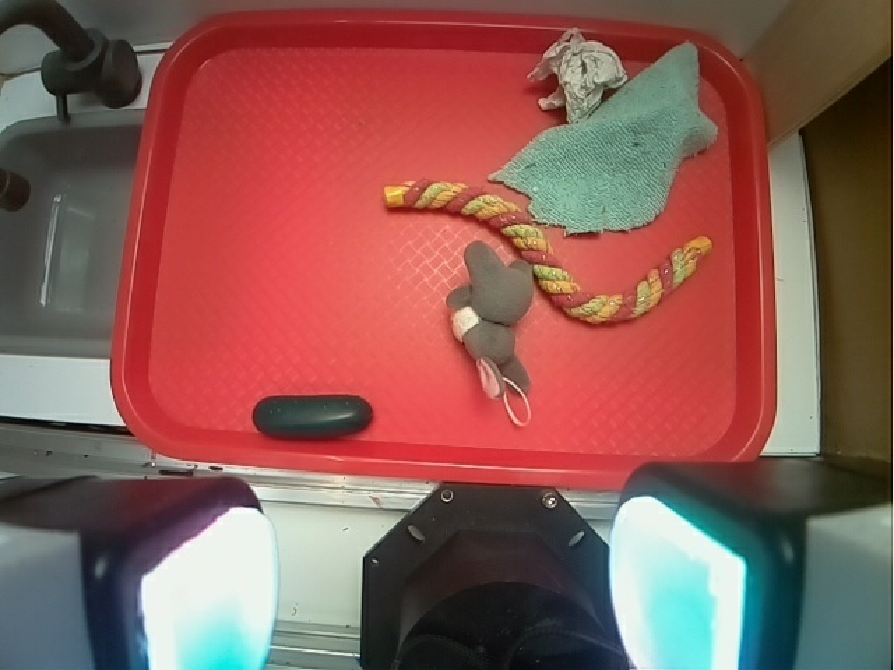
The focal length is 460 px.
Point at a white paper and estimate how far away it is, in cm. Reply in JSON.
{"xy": [576, 69], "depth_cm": 27.8}
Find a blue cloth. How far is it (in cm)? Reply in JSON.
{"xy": [615, 168], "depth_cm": 29.6}
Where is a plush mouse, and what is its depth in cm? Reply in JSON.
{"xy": [493, 309], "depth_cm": 28.3}
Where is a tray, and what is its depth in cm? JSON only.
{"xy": [278, 182], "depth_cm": 32.6}
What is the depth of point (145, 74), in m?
0.361
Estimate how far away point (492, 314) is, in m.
0.284
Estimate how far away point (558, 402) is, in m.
0.303
